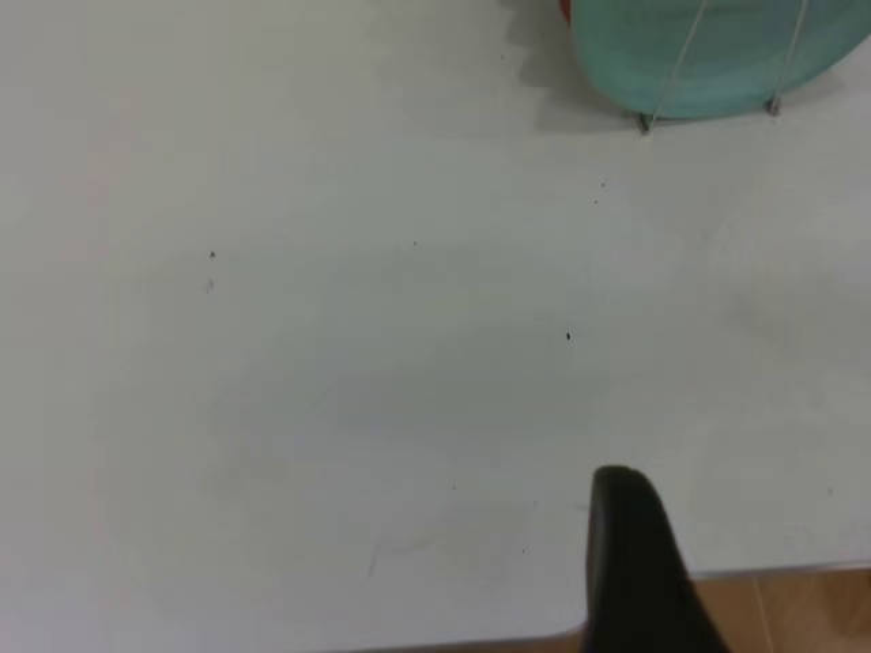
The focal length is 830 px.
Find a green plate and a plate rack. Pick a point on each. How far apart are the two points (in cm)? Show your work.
Green plate: pixel (708, 55), depth ≈ 49.2 cm
Plate rack: pixel (644, 123), depth ≈ 53.4 cm
Offset across the image ≈ 3.9 cm
Depth offset = 53.4 - 49.2 = 4.2 cm
Distance = √(offset across the image² + depth offset²) = √(3.9² + 4.2²) = 5.7 cm
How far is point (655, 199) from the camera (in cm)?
50.8
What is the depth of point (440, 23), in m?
0.579
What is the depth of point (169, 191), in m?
0.525
